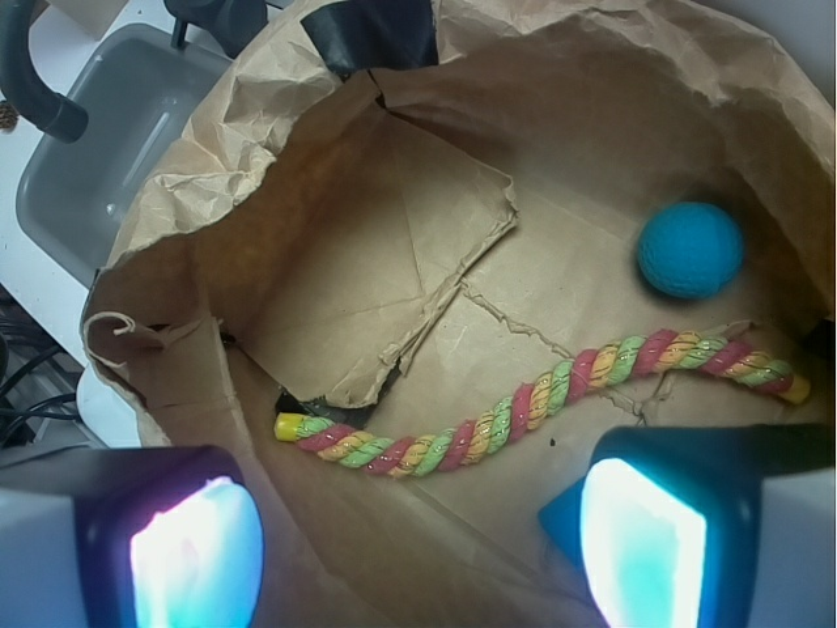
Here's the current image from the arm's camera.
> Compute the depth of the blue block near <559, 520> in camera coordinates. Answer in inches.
Approximately 7 inches
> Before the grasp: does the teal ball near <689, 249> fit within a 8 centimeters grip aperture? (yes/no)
Yes
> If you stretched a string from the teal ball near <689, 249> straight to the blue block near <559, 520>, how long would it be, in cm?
Approximately 12 centimeters
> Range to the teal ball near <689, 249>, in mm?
Approximately 163 millimeters
